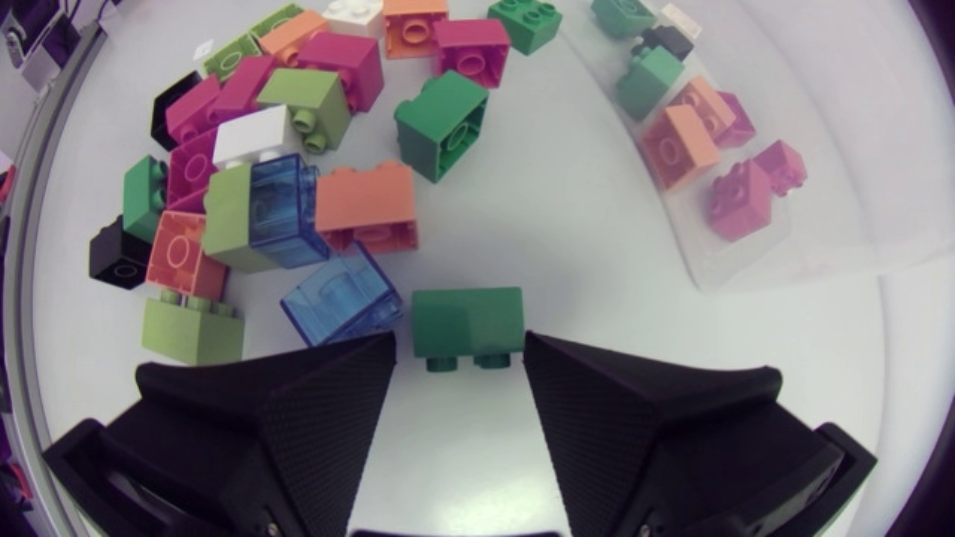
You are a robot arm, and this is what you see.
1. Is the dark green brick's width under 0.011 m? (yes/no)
No
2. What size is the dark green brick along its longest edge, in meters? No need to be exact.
0.04 m
